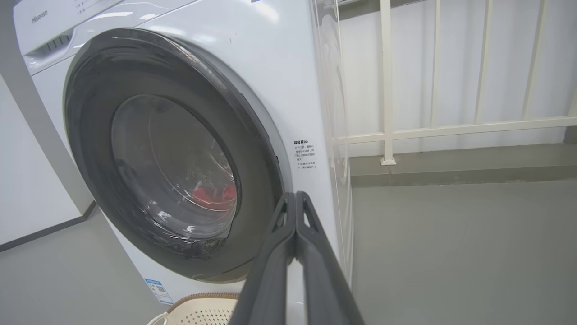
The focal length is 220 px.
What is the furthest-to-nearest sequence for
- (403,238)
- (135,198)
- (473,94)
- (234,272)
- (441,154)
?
(441,154)
(473,94)
(403,238)
(135,198)
(234,272)

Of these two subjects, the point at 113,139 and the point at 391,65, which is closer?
the point at 113,139

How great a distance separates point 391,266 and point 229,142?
589 mm

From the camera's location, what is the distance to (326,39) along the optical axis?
0.326 metres

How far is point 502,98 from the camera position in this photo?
845mm

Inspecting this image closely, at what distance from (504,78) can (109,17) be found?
4.078 feet

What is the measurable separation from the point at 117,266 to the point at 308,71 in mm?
1079

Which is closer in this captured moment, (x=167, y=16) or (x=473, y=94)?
(x=167, y=16)

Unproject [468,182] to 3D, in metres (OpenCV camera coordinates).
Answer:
(0.748, 0.079, 0.876)

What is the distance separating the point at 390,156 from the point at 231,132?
91.9 cm

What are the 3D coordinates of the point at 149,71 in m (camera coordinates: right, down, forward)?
(-0.192, -0.129, 0.304)

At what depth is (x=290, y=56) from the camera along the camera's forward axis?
273 mm

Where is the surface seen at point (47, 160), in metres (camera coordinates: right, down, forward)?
(-1.412, -0.015, 1.242)

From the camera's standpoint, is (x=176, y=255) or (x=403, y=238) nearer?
(x=176, y=255)

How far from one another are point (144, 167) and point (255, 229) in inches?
12.38

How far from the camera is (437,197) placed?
33.14 inches

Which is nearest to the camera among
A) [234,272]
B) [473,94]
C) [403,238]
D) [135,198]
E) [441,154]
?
[234,272]

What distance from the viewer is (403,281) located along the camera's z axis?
1.873 ft

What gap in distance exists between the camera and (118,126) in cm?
41.7

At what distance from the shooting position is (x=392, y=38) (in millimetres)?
864

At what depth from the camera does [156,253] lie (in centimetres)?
46.6

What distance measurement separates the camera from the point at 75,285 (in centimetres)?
81.7

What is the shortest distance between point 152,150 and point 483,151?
1294 millimetres
